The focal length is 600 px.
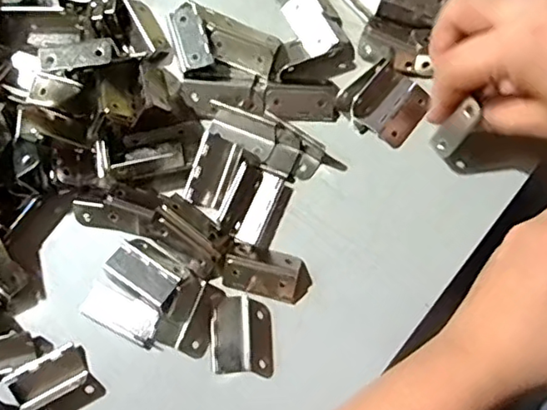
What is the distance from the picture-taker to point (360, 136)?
358 millimetres

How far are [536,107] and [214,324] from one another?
19.9 cm

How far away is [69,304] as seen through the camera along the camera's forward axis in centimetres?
33.5

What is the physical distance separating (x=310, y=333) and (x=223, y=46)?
0.18 metres

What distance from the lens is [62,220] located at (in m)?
0.35

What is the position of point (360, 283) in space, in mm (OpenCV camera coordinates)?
(49, 44, 338)

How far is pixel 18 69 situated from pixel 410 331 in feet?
0.86

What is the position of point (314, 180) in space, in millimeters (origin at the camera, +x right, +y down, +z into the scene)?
(24, -15, 354)

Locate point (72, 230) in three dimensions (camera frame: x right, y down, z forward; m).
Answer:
(-0.117, 0.015, 0.347)

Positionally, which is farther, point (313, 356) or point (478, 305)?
point (313, 356)

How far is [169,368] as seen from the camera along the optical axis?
327 mm

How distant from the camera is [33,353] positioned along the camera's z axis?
0.33 metres

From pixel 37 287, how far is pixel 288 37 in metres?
0.21

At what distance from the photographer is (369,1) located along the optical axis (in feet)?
1.27

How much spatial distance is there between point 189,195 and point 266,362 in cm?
10.4

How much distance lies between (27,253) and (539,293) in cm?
27.6

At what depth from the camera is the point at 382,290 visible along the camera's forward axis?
0.34 metres

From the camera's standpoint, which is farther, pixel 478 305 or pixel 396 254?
pixel 396 254

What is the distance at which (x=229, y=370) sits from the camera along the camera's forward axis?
325 mm

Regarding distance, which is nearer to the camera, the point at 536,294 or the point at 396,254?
the point at 536,294

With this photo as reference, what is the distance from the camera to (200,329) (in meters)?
0.33
